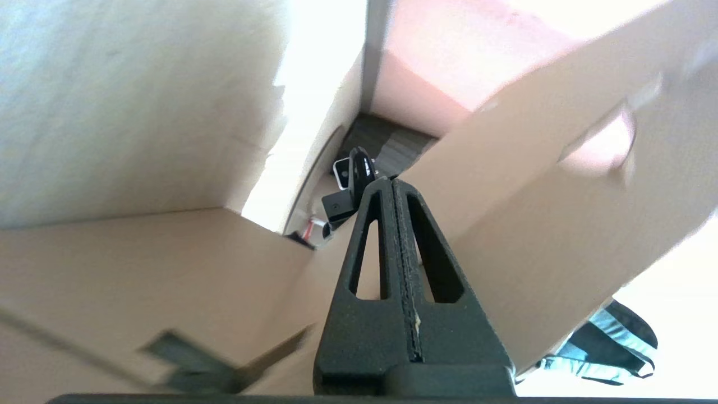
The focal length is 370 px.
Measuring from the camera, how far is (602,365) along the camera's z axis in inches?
31.77

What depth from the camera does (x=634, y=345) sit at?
0.776 metres
